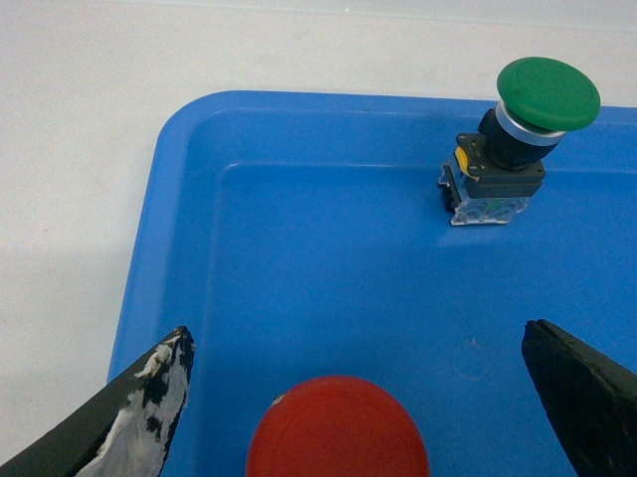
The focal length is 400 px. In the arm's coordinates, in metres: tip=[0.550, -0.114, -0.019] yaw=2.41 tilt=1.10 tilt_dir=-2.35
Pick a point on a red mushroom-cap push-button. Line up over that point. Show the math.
Red mushroom-cap push-button: at (336, 428)
Going straight down, the gripper lands at: (334, 391)
Offset right in the picture ≈ -0.008 m
Offset up in the picture ≈ -0.023 m
Picture right, in the arm's axes = (cos(yaw), sin(yaw)) = (cos(2.41), sin(2.41)) = (-0.744, 0.668)
Picture up, in the arm's axes = (-sin(yaw), cos(yaw)) = (-0.668, -0.744)
Move = offset right * picture right + offset up * picture up = -0.008 * (-0.744, 0.668) + (-0.023) * (-0.668, -0.744) = (0.021, 0.012) m
New position = tip + move = (0.550, -0.114) + (0.021, 0.012) = (0.571, -0.102) m
Distance to move = sqrt(0.021^2 + 0.012^2) = 0.024 m
Lined up already (within 0.02 m)? 0.024 >= 0.02, so no
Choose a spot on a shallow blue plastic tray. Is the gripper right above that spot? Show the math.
Shallow blue plastic tray: at (300, 248)
Going straight down, the gripper lands at: (334, 391)
Offset right in the picture ≈ -0.014 m
Offset up in the picture ≈ 0.063 m
Picture right, in the arm's axes = (cos(yaw), sin(yaw)) = (cos(2.41), sin(2.41)) = (-0.744, 0.668)
Picture up, in the arm's axes = (-sin(yaw), cos(yaw)) = (-0.668, -0.744)
Move = offset right * picture right + offset up * picture up = -0.014 * (-0.744, 0.668) + 0.063 * (-0.668, -0.744) = (-0.032, -0.056) m
New position = tip + move = (0.550, -0.114) + (-0.032, -0.056) = (0.518, -0.170) m
Distance to move = sqrt((-0.032)^2 + (-0.056)^2) = 0.064 m
Lined up (within 0.02 m)? 0.064 >= 0.02, so no
